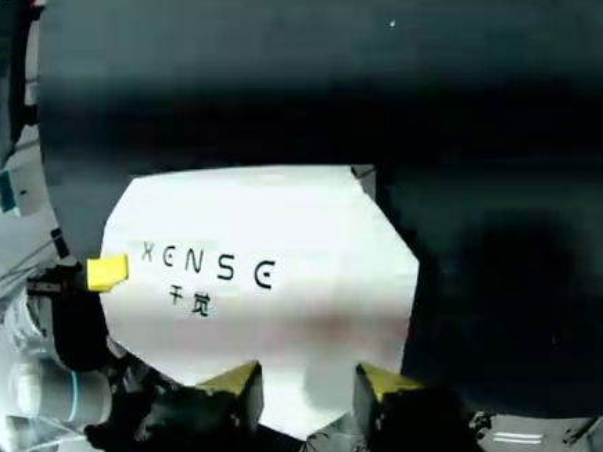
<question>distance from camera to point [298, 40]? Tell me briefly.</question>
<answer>Somewhere near 16.1 cm.</answer>
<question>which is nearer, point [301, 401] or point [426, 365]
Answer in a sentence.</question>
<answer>I'd say point [301, 401].</answer>
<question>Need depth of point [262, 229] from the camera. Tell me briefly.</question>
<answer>Approximately 16.4 cm.</answer>
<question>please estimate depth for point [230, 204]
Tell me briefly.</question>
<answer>Approximately 17.7 cm.</answer>
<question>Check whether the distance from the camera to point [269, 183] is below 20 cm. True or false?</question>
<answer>true</answer>
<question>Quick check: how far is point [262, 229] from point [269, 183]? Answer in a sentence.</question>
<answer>They're about 2.7 cm apart.</answer>
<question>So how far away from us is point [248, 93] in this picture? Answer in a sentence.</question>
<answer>The depth is 19.0 cm.</answer>
